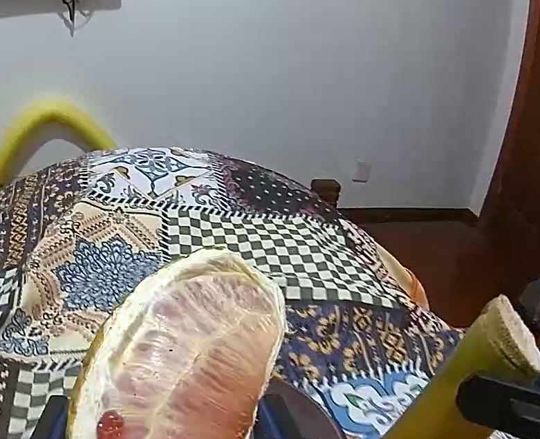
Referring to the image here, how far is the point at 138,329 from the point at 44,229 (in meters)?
0.453

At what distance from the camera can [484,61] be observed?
183.6cm

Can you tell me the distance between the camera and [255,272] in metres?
0.144

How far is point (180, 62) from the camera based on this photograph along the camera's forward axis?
133.4 centimetres

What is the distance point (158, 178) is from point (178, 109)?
2.980ft

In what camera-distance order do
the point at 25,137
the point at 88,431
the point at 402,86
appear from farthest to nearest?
the point at 402,86, the point at 25,137, the point at 88,431

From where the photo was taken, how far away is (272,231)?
0.564 meters

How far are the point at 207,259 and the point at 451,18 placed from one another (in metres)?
1.983

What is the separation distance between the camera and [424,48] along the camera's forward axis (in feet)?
5.511

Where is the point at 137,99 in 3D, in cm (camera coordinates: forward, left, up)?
(133.7, 41.8, 41.1)

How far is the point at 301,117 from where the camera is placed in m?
1.626

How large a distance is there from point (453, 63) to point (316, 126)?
2.599ft

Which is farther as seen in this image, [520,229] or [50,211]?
[520,229]

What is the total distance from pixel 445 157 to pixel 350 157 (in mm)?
612

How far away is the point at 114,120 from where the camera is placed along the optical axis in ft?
4.374

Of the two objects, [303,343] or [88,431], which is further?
[303,343]

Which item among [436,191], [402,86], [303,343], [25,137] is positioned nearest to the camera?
[303,343]

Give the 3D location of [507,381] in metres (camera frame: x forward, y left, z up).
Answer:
(0.123, -0.085, -0.049)

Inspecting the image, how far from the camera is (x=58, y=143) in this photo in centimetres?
126.6

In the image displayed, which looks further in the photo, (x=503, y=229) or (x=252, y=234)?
(x=503, y=229)

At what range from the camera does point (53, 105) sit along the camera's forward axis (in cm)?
121.4

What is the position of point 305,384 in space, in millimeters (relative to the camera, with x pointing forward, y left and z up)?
(333, -33, -134)

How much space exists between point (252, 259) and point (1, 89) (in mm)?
1107
